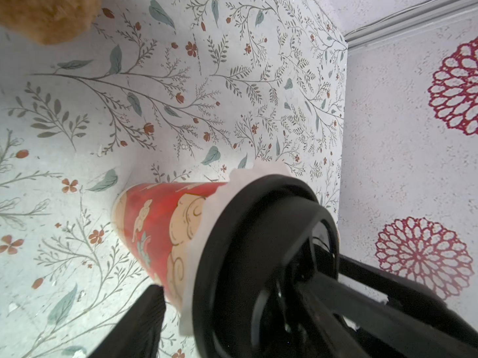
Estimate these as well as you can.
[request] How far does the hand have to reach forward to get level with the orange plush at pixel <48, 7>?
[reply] ~9.4 centimetres.
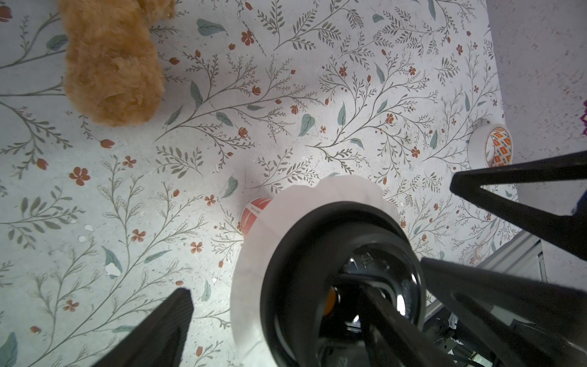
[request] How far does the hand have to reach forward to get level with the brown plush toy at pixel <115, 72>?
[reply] ~11.6 centimetres.
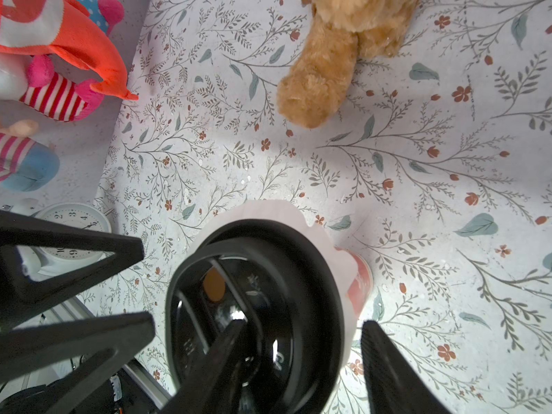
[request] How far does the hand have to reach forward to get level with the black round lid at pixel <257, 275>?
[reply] ~1.5 centimetres.
